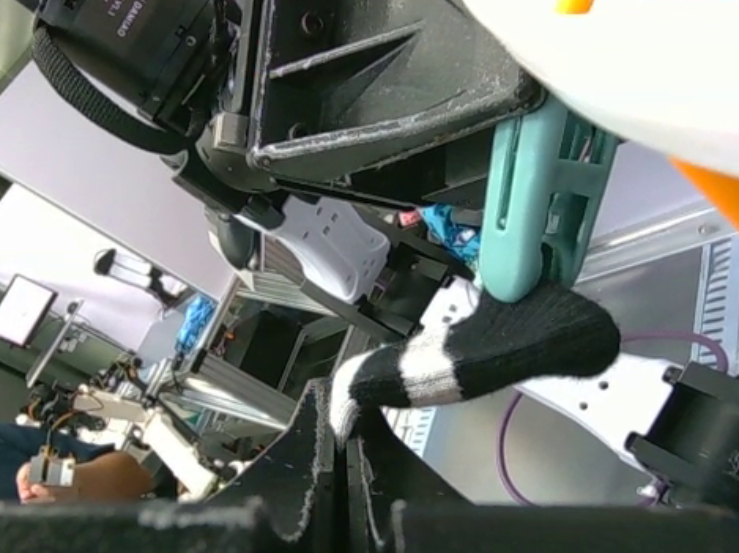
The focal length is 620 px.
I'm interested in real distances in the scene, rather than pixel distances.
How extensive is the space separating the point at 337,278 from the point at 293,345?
90.42 inches

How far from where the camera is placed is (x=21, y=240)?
2.72 m

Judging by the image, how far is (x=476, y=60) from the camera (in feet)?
0.36

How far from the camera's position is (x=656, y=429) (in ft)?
1.16

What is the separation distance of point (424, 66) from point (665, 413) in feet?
1.00

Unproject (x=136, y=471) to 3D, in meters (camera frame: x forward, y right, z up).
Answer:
(1.117, -0.436, -0.365)

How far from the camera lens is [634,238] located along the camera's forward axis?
679 millimetres

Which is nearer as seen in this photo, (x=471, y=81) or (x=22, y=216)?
(x=471, y=81)

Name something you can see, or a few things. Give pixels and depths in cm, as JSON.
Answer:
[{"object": "teal peg", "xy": [542, 210], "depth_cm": 11.3}]

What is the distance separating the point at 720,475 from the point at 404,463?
302mm

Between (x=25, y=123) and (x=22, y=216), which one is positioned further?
(x=22, y=216)

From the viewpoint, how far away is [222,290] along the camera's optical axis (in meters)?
2.14

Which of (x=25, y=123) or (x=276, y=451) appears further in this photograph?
(x=25, y=123)

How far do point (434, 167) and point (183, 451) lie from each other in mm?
948

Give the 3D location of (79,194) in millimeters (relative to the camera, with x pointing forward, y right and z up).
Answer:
(1951, -928, 262)

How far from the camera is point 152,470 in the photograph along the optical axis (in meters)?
1.15

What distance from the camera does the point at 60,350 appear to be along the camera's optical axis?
9.410ft

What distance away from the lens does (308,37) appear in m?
0.16
